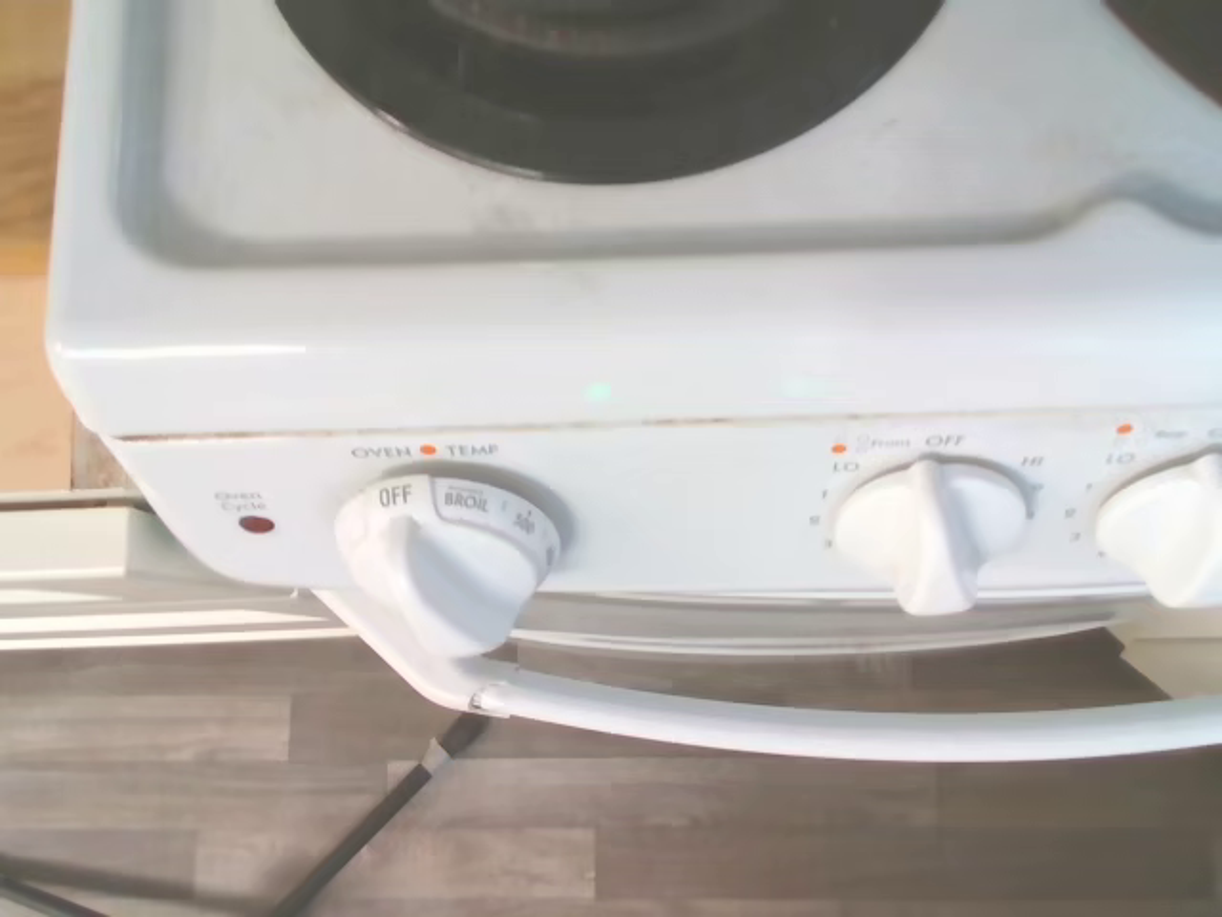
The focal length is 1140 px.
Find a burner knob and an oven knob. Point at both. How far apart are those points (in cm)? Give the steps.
Burner knob: pixel (932, 537), depth ≈ 28.7 cm
Oven knob: pixel (442, 554), depth ≈ 29.5 cm
Gap in the image plane ≈ 12.4 cm
Depth gap = 29.5 - 28.7 = 0.8 cm
Total distance = sqrt(gap in the image plane^2 + depth gap^2) = sqrt(12.4^2 + 0.8^2) = 12.4 cm
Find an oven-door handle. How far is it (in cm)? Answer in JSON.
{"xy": [800, 723], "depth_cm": 38.9}
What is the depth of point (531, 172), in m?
0.28
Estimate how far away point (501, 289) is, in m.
0.26
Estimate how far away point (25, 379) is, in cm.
32.8
